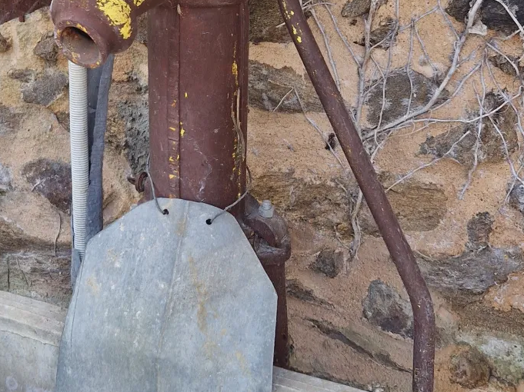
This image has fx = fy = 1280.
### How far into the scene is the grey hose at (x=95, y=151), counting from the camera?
About 1.59 m.

